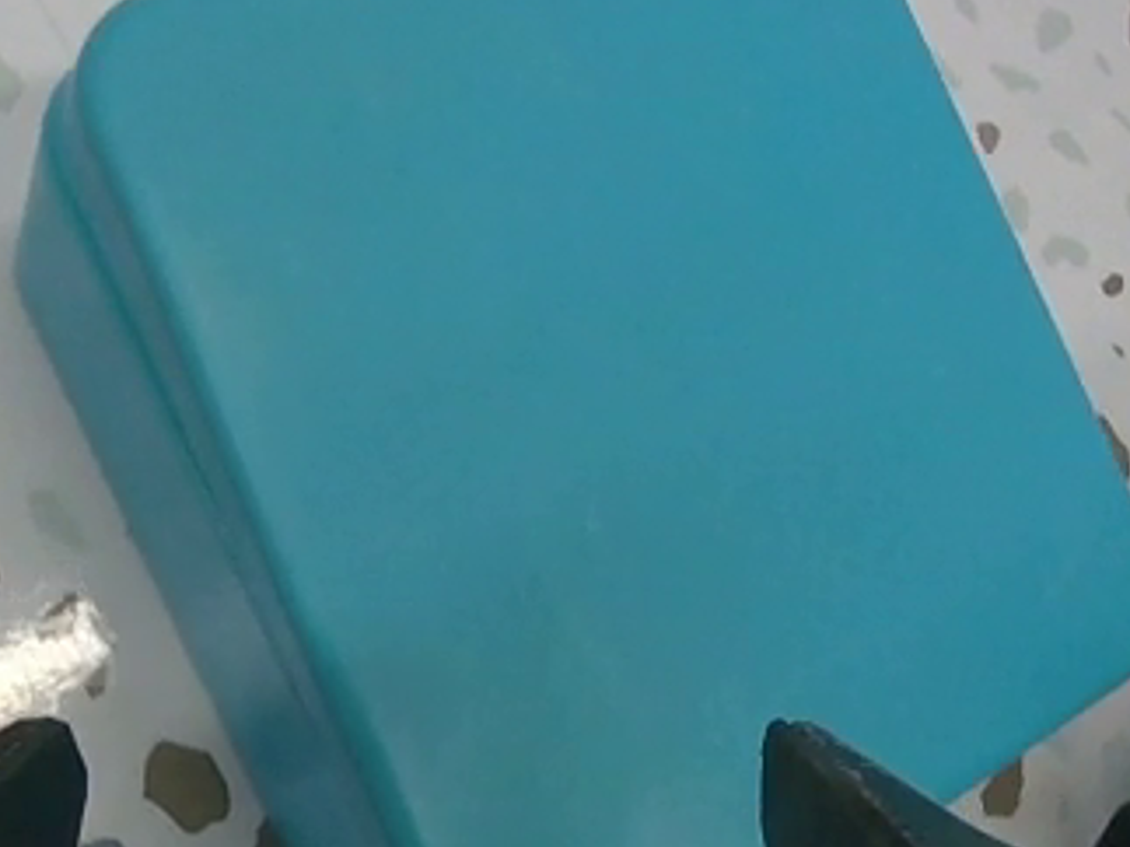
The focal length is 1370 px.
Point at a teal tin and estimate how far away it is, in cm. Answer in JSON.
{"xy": [558, 351], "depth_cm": 23.4}
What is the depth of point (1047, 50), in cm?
41.7
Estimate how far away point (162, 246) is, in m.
0.207
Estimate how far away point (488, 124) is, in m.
0.237
